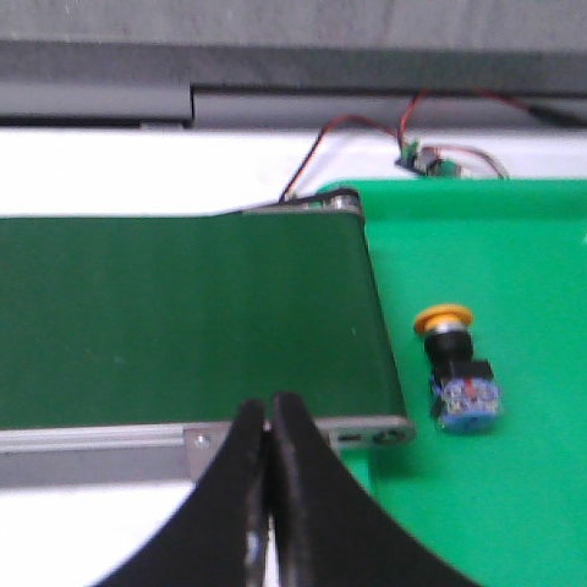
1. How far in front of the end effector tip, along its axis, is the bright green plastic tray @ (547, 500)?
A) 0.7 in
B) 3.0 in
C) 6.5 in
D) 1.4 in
C
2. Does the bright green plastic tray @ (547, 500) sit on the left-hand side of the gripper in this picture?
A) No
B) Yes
A
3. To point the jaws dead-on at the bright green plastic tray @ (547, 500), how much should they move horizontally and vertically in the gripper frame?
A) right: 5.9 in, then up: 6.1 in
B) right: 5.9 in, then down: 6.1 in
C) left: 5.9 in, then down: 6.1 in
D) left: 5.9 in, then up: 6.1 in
B
